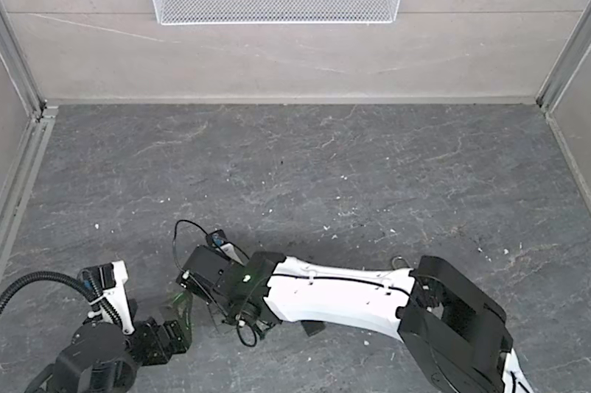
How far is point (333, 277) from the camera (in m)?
0.60
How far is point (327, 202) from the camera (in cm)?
106.1
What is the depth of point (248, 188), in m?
1.08
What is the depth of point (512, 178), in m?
1.10
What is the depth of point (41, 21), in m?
1.10
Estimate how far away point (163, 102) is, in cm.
123.4
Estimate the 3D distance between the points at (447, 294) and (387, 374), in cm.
34.7
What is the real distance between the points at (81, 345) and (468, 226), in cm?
74.8
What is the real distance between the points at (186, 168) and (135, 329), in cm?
48.4
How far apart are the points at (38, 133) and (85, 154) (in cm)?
15.4
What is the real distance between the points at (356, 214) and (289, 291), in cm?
45.5
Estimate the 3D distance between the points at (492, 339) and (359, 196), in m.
0.54
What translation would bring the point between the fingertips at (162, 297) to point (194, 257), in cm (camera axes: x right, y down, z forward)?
5.3, -7.0, -5.8
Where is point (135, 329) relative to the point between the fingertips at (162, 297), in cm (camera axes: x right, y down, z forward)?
-1.2, 0.9, -10.7
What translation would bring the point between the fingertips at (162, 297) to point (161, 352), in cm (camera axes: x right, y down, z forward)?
1.9, 3.9, -10.2
